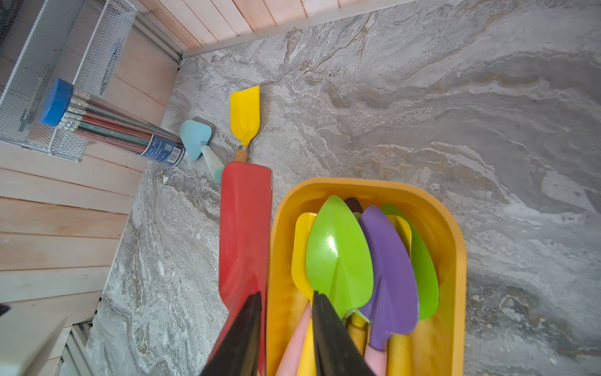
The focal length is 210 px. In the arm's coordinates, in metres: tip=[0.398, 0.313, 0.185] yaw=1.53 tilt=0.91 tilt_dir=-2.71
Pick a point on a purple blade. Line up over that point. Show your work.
Purple blade: at (391, 308)
Where the gripper would land: (354, 282)
Offset right in the picture ≈ 0.029 m
Offset up in the picture ≈ -0.017 m
Picture right, in the arm's axes = (cos(yaw), sin(yaw)) = (cos(1.53), sin(1.53)) = (0.041, 0.999)
Picture up, in the arm's axes = (-sin(yaw), cos(yaw)) = (-0.999, 0.041)
Move = offset right * picture right + offset up * picture up = 0.029 * (0.041, 0.999) + (-0.017) * (-0.999, 0.041) = (0.018, 0.028) m
New position = tip + move = (0.398, 0.313) + (0.018, 0.028) = (0.416, 0.341) m
Length of the move = sqrt(0.018^2 + 0.028^2) = 0.033 m
Lined up before the move (within 0.02 m)? 0.033 >= 0.02, so no
